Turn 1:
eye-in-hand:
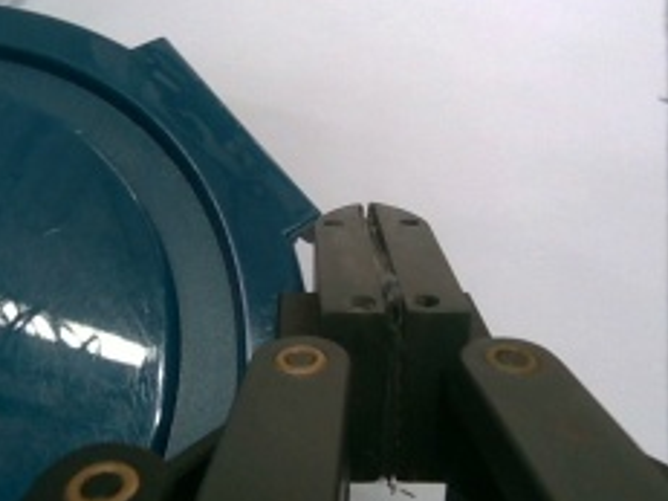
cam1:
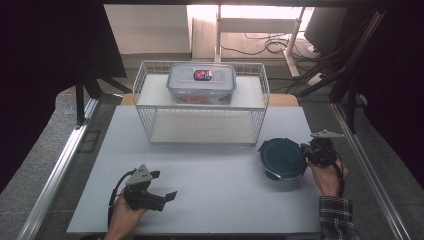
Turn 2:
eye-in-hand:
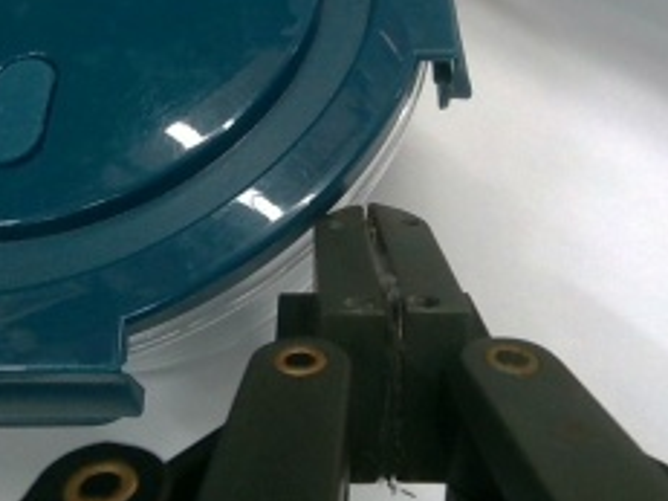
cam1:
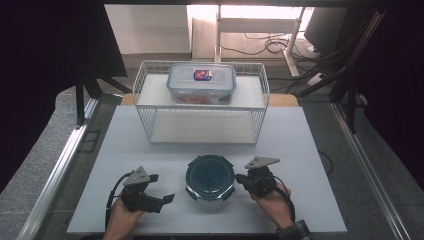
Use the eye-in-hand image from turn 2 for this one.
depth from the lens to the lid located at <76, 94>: 11.0 cm
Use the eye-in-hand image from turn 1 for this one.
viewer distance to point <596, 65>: 22.3 cm
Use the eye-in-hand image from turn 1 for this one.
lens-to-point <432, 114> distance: 20.6 cm
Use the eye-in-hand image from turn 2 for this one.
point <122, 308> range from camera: 9.1 cm
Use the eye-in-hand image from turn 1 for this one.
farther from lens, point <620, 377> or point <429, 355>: point <620, 377>
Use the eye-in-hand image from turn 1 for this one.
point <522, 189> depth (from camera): 19.6 cm
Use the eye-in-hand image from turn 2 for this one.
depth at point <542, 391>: 6.7 cm
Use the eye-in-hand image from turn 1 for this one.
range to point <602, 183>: 20.0 cm
